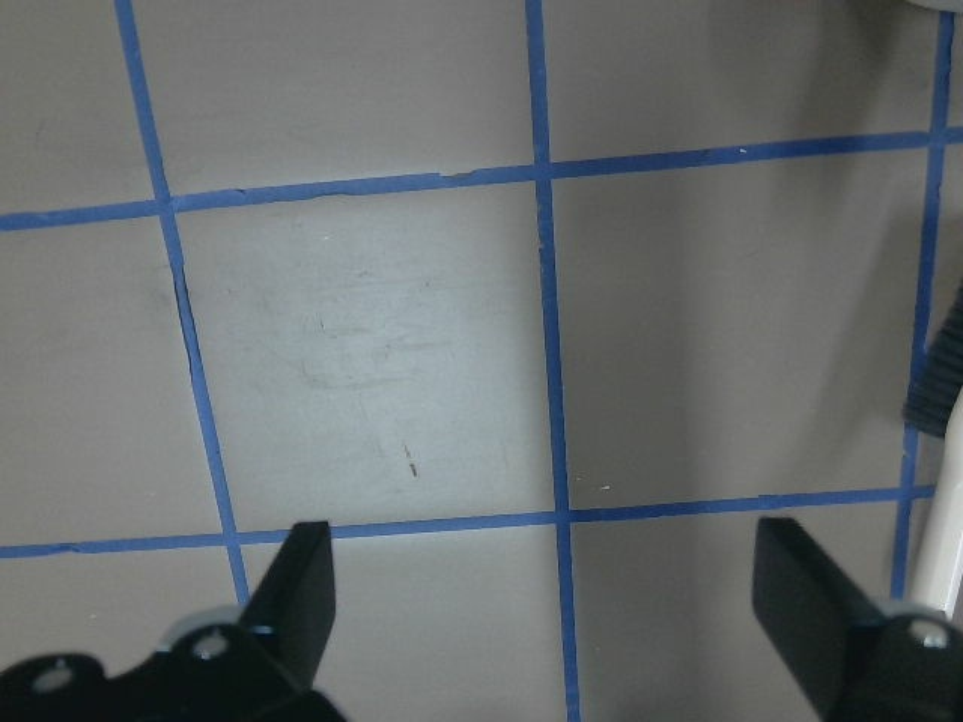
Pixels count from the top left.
Looking down the gripper's axis, how far ahead of the tips is the brush handle @ 938,575? Report lengths in cm.
26.9
teleop check: sideways distance from claw to the brush handle @ 938,575? Report lengths in cm.
right: 26.7
